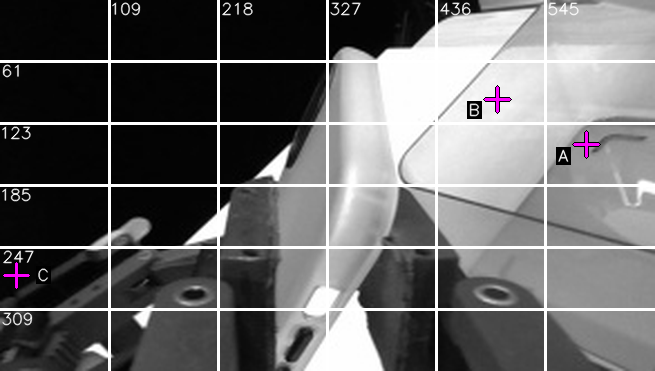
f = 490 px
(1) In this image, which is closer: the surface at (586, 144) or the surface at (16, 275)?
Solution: surface at (586, 144)
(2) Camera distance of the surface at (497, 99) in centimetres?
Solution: 29.0
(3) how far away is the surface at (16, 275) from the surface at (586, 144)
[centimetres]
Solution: 125.1
